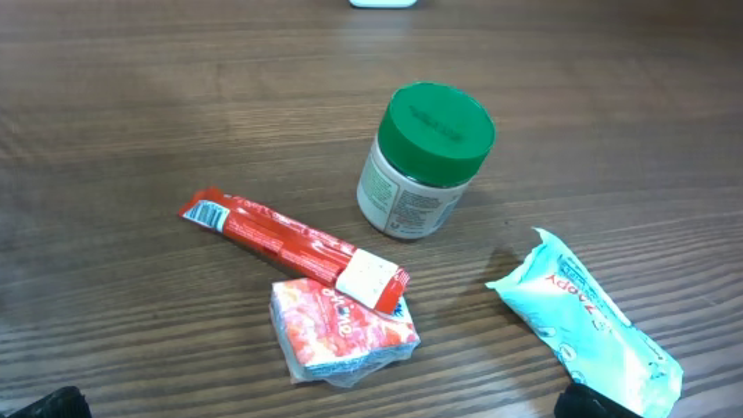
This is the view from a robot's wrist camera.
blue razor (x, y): no blue razor visible
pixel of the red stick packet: (297,247)
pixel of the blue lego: blue lego not found
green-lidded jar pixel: (424,160)
